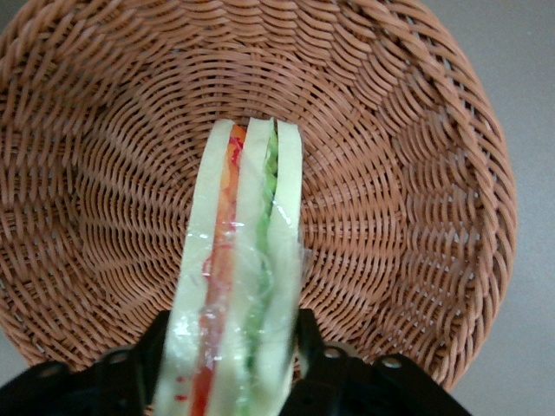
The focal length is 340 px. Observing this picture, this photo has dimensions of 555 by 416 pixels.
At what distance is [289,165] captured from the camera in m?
0.17

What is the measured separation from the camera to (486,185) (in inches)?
5.96

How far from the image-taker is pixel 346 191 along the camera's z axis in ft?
0.66

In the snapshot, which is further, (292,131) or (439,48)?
(292,131)

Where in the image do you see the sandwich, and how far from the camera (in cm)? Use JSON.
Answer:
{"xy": [238, 286], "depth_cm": 14.3}

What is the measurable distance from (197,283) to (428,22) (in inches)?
5.79

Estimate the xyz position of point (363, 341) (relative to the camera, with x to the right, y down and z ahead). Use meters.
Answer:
(0.055, 0.084, 0.218)

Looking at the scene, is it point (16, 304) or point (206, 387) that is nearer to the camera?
point (206, 387)

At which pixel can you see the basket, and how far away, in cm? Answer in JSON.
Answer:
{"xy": [416, 173], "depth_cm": 18.5}

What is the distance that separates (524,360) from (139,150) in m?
0.29

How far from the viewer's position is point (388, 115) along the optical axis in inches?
7.21

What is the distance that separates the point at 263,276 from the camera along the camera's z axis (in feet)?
0.48

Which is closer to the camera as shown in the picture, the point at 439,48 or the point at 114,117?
the point at 439,48

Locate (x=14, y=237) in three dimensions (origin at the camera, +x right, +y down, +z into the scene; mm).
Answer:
(-161, 15, 202)

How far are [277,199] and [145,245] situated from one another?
4.52 inches

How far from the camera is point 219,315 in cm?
13.9

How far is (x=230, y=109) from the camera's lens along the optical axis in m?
0.20

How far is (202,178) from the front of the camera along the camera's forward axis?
0.16 meters

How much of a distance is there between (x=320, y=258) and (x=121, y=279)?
0.14m
